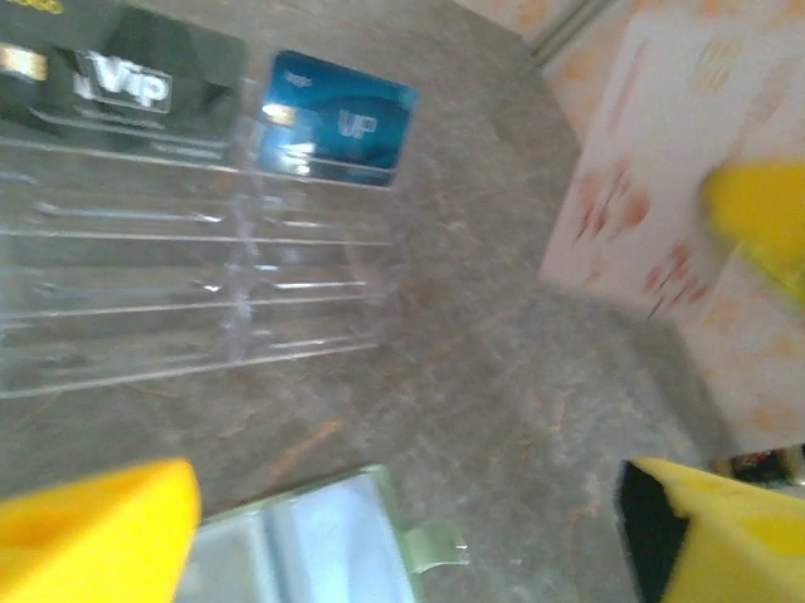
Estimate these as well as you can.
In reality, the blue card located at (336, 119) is 5.6 centimetres wide.
